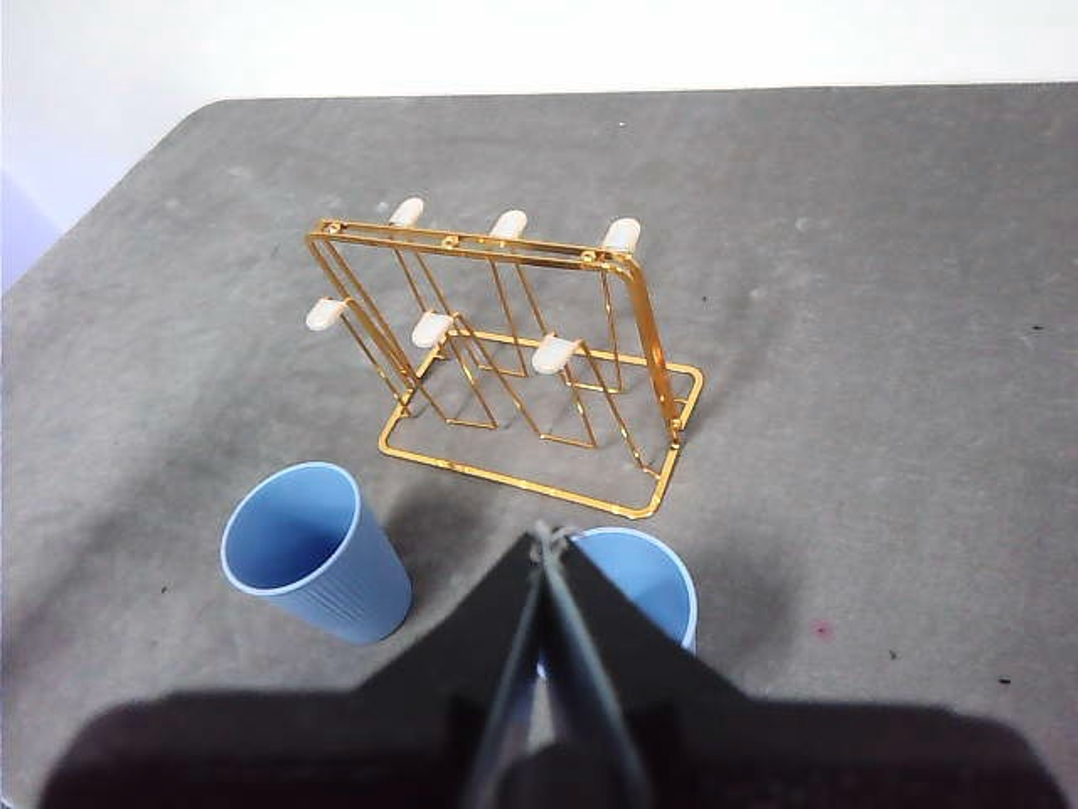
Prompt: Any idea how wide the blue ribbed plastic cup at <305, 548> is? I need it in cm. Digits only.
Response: 7.9

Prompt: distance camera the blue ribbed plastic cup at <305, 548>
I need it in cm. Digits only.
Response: 48.9

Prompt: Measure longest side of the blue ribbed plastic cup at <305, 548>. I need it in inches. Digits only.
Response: 4.6

